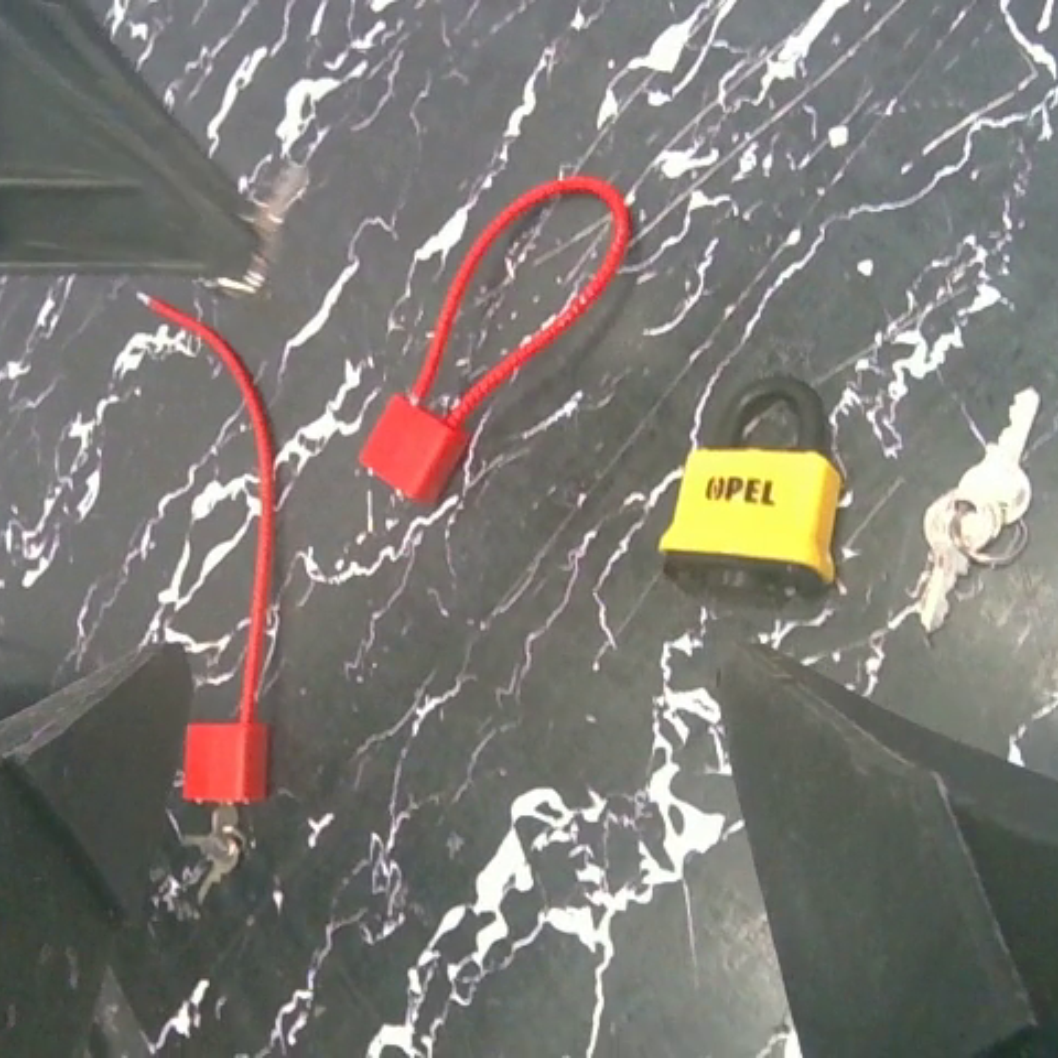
### how far away is the yellow padlock from the camera in this shot
(in cm) Roughly is fine. Return JSON.
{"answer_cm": 27}

### narrower than 2 cm, the yellow padlock? Return JSON.
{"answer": false}

